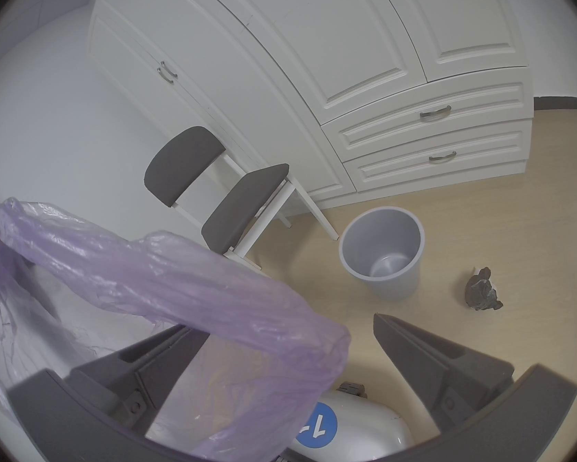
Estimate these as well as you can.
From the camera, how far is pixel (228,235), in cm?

approximately 51.4 centimetres

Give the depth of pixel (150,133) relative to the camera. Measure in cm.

approximately 88.5 centimetres

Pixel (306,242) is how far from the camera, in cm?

approximately 95.6 centimetres

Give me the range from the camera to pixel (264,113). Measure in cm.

approximately 63.4 centimetres

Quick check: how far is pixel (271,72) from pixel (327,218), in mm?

approximately 730 millimetres

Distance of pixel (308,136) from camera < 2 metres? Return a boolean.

true

